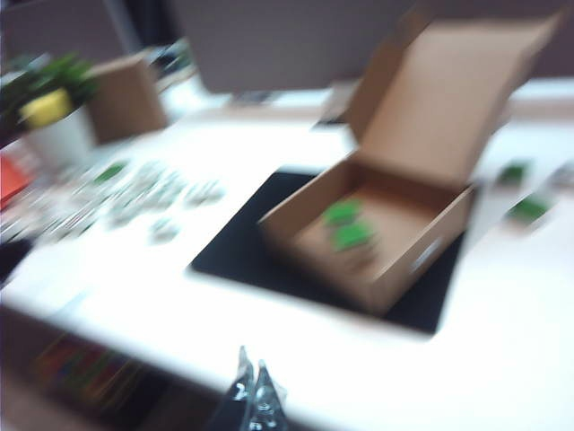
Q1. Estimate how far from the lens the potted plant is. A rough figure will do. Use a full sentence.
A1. The range from the camera to the potted plant is 910 mm.

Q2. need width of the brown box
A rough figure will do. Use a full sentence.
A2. The breadth of the brown box is about 184 mm.

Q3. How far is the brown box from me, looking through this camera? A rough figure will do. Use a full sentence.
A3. As far as I can tell, the brown box is 1046 mm from the camera.

